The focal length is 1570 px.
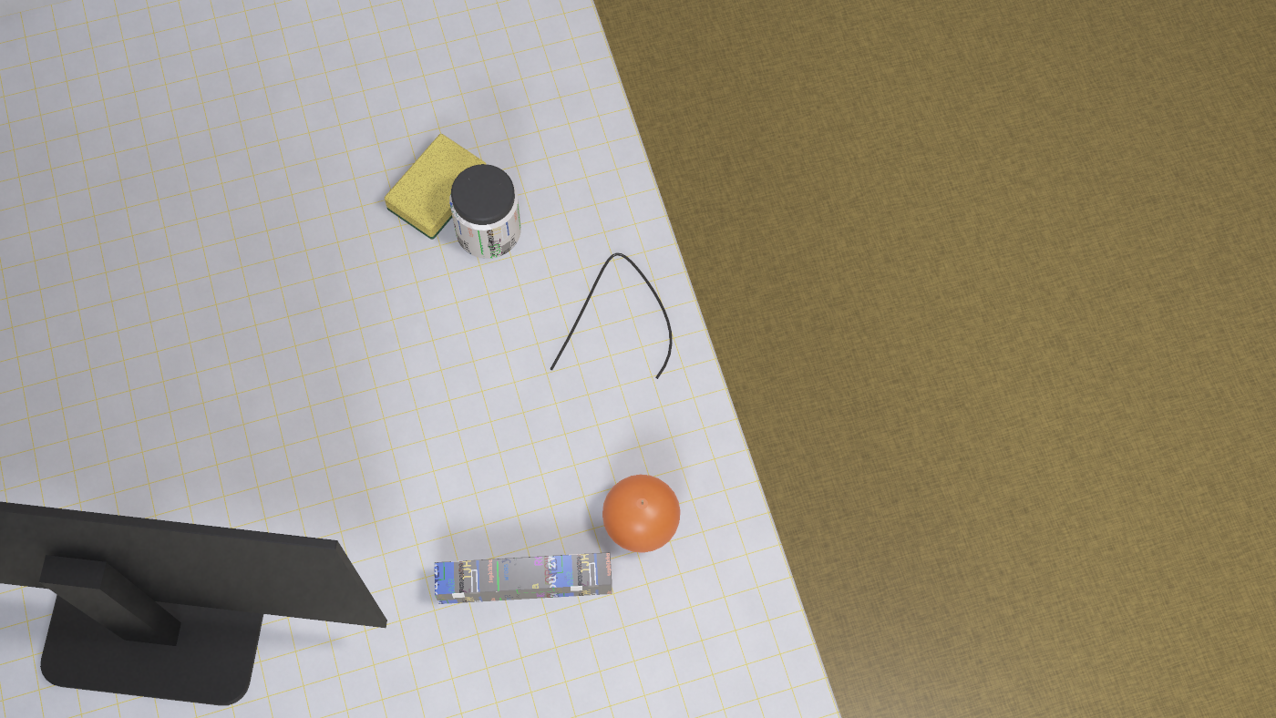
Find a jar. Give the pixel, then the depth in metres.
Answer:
(485, 211), 1.741 metres

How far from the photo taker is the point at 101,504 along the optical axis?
5.632ft

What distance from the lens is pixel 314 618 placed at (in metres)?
1.56

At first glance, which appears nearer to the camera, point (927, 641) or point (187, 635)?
point (187, 635)

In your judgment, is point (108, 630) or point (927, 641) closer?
point (108, 630)

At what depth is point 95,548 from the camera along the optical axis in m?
1.37

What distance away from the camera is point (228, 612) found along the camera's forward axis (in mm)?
1667

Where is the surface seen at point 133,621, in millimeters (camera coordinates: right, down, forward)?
(-494, 258, 1541)

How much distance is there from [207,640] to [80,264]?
47.6 centimetres

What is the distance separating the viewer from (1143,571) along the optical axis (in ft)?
8.15

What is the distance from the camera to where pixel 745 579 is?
5.584 ft

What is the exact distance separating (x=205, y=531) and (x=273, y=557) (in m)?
0.07

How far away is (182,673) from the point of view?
1.64 metres

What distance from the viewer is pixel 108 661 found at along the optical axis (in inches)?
64.79

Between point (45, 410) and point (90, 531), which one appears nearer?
point (90, 531)

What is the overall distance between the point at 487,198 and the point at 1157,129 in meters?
1.51

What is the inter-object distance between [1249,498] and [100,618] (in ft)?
5.92

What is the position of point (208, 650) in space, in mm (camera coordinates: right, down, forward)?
(-451, 306, 1652)
